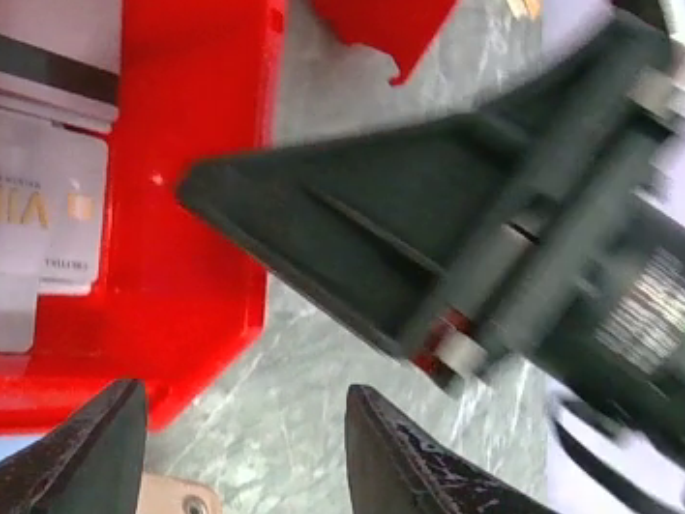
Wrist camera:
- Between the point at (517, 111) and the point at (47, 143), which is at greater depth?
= point at (47, 143)
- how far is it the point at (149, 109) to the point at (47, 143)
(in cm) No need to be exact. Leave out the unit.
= 4
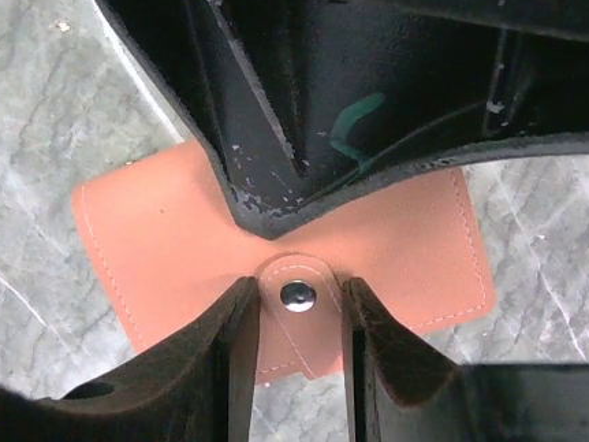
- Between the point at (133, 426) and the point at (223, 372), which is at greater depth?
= point at (223, 372)
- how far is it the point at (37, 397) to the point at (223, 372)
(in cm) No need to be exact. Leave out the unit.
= 14
